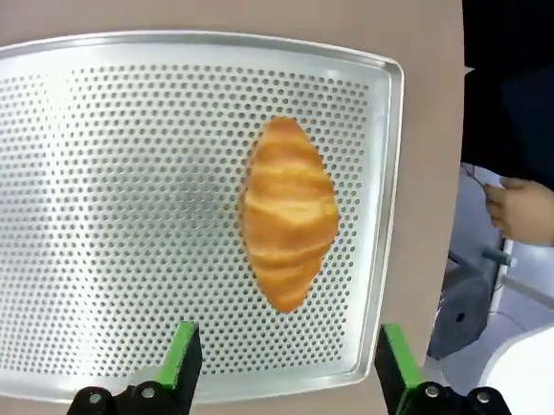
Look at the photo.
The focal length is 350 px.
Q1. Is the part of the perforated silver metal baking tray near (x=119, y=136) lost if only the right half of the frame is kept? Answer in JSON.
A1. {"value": "yes"}

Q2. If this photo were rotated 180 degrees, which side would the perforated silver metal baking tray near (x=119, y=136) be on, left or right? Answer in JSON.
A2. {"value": "right"}

